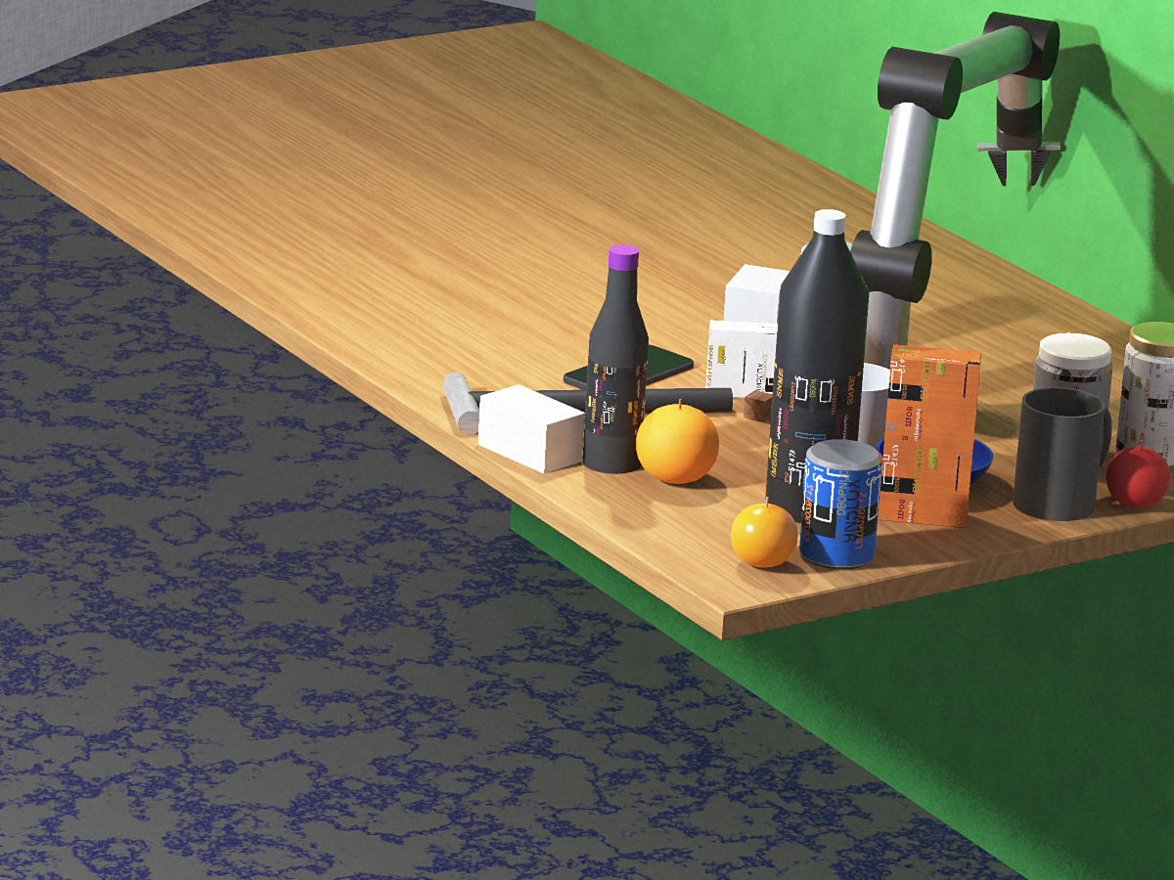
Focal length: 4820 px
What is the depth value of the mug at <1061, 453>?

4.8 m.

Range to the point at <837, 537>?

4.7 m.

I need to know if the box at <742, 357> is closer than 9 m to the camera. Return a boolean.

True

